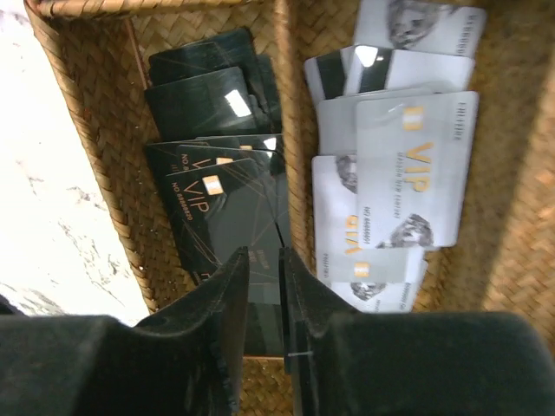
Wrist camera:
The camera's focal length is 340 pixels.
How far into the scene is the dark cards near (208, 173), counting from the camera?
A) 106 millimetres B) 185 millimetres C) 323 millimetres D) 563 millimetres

B) 185 millimetres

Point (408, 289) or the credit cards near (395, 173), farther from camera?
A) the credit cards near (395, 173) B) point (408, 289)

B) point (408, 289)

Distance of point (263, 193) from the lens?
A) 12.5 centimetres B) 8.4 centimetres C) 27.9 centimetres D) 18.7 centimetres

D) 18.7 centimetres

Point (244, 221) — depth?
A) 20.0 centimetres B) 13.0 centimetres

A) 20.0 centimetres

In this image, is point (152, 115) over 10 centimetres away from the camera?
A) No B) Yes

B) Yes

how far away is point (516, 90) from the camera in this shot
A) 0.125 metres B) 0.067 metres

A) 0.125 metres

